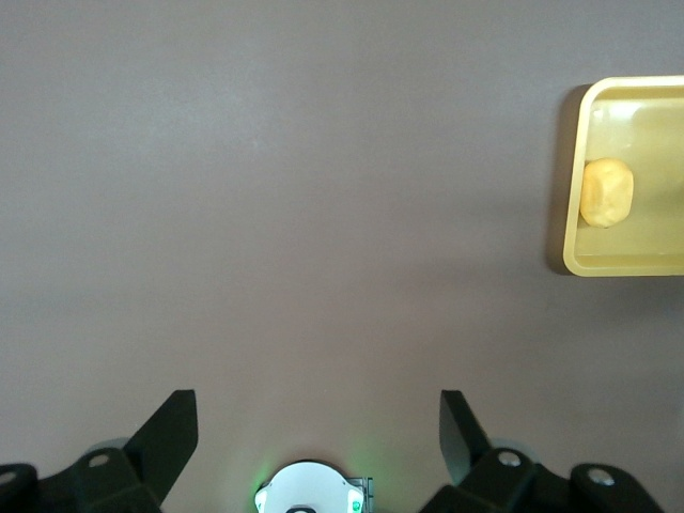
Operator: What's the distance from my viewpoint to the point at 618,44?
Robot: 20.9 inches.
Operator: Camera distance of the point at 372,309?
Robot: 24.9 inches.
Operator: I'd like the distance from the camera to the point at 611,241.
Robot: 23.7 inches.
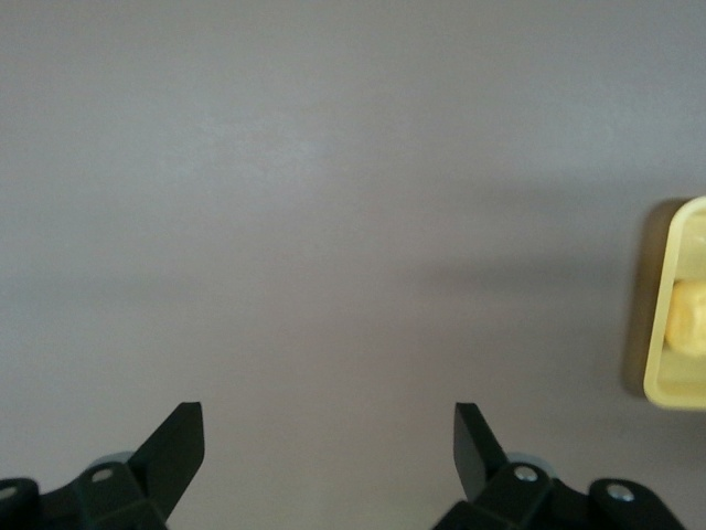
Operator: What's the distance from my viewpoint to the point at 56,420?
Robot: 25.7 inches.
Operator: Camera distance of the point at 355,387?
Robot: 23.3 inches.
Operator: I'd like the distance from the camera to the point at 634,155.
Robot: 19.4 inches.
